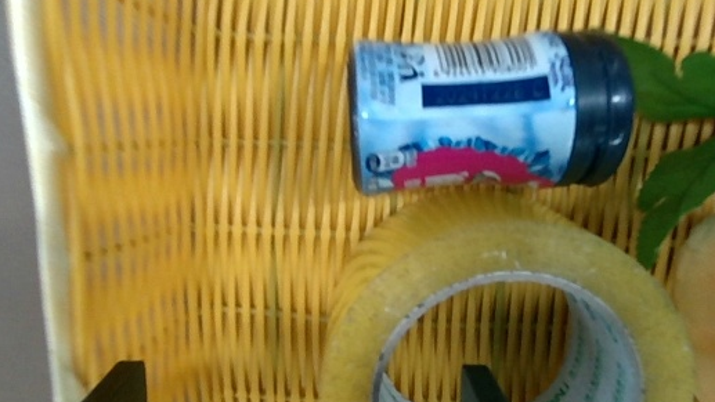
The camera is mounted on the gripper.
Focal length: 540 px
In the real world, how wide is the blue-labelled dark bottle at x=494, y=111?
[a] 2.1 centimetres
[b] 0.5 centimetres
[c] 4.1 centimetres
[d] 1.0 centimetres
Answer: [c]
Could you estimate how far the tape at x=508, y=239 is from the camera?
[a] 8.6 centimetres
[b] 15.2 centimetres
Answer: [b]
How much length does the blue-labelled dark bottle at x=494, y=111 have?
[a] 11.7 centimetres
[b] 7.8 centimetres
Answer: [b]
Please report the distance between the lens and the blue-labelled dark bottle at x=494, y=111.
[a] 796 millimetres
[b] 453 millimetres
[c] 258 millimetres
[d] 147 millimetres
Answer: [d]
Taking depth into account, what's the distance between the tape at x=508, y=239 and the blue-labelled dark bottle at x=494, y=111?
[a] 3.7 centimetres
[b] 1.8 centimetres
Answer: [a]
